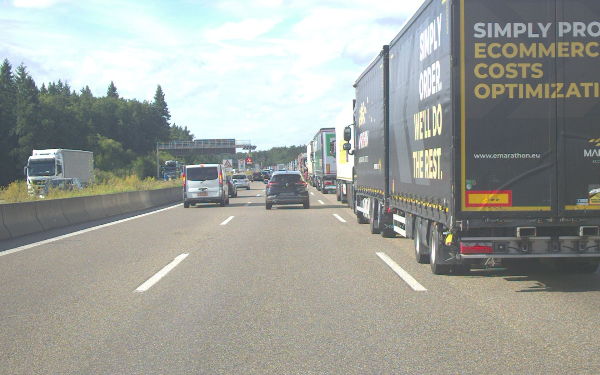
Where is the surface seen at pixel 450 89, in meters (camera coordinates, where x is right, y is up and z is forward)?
(1.87, 1.14, 13.09)

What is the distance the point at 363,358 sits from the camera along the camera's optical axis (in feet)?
29.0

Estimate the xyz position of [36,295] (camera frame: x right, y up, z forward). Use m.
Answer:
(-3.27, -1.39, 13.37)

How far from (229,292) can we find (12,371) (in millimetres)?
5324

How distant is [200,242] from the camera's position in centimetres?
2305

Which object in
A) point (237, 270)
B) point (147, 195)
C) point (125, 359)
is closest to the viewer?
point (125, 359)

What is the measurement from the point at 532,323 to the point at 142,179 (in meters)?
42.5

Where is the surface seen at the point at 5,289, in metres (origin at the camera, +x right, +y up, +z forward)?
(-3.87, -1.39, 14.19)

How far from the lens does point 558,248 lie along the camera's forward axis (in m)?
13.3

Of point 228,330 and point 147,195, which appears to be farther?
point 147,195

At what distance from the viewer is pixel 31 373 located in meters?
8.19

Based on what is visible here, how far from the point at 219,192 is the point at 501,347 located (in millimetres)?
38808

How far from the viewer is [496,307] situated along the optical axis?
12203 mm

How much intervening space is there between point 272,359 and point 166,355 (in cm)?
90

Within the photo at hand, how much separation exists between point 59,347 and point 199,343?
4.00 feet

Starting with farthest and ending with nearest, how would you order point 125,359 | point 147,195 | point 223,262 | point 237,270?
point 147,195 → point 223,262 → point 237,270 → point 125,359

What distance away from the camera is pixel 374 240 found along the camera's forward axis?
23035mm

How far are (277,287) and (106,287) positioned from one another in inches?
91.0

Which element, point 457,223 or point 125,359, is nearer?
point 125,359

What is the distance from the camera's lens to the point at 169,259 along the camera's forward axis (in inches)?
732

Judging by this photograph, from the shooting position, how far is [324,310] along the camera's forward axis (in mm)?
11823

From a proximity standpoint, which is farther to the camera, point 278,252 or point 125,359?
point 278,252

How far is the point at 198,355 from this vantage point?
899 centimetres
